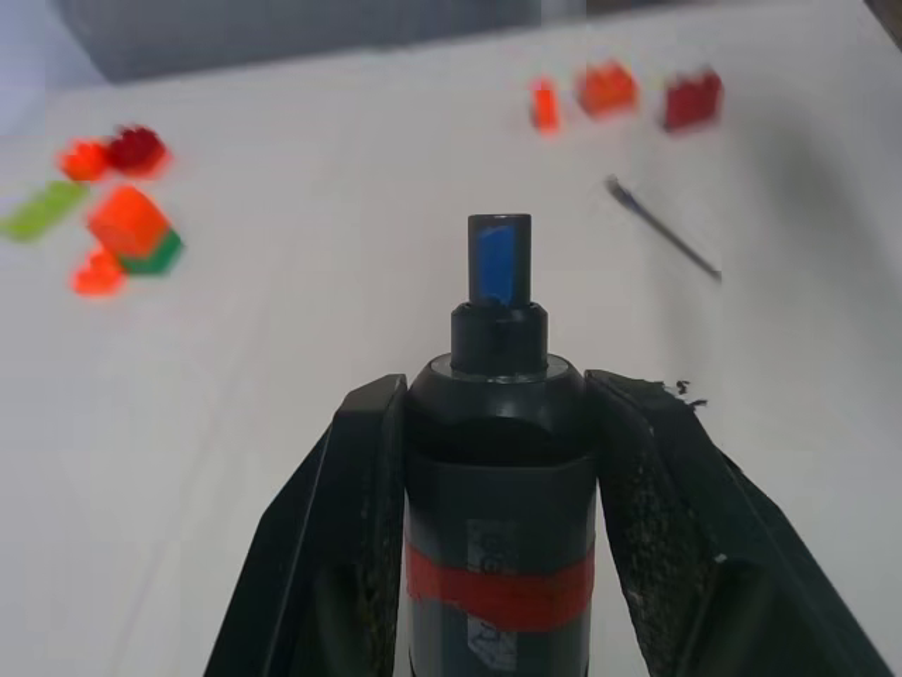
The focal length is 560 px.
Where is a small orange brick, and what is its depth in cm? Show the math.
Pixel: (130, 226)
Edge pixels: (105, 201), (154, 250)
Apparent span = sqrt((154 - 105)**2 + (250 - 201)**2) = 69 px
Actual span ~ 4.3 cm
Distance from the camera = focal length * actual span / apparent span = 560 * 4.3 / 69 = 34.9 cm
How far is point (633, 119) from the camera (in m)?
0.384
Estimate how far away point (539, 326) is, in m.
0.089
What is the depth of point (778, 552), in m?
0.061
